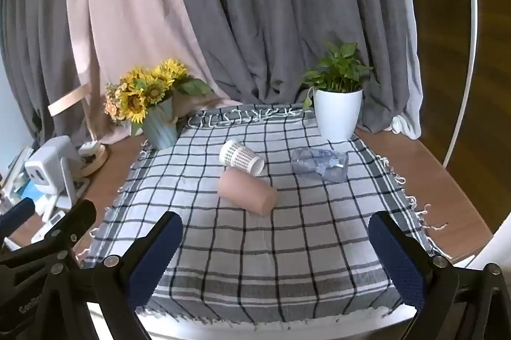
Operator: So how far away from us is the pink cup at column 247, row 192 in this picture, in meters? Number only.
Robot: 0.417
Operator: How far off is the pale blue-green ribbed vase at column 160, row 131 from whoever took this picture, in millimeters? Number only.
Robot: 642
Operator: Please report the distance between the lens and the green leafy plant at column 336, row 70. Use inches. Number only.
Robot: 21.4
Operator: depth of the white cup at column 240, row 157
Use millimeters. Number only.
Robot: 519
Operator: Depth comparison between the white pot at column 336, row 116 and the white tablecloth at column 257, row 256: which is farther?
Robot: white pot
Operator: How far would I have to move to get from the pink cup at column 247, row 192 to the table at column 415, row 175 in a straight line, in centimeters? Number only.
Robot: 40.9
